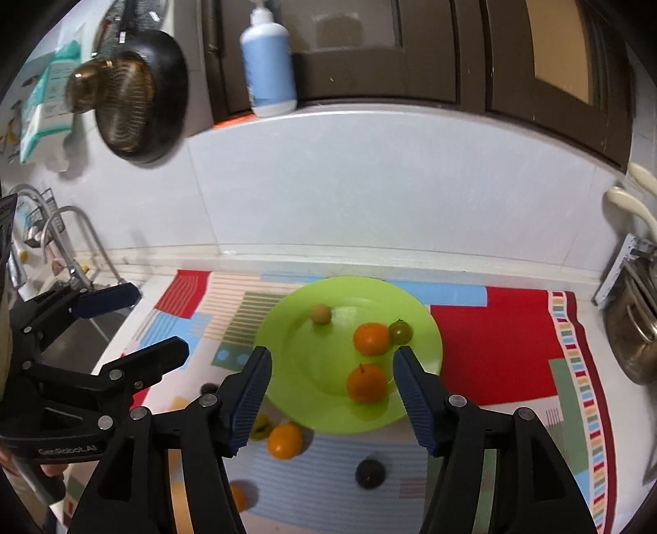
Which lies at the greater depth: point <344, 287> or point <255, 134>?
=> Point <344, 287>.
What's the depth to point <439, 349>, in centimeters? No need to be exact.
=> Approximately 26 cm.
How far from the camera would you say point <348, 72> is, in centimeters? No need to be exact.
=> Approximately 25 cm.
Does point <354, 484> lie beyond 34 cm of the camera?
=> No.
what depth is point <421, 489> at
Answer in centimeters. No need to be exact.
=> Approximately 16 cm.
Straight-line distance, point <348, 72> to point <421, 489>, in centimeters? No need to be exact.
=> Approximately 48 cm.
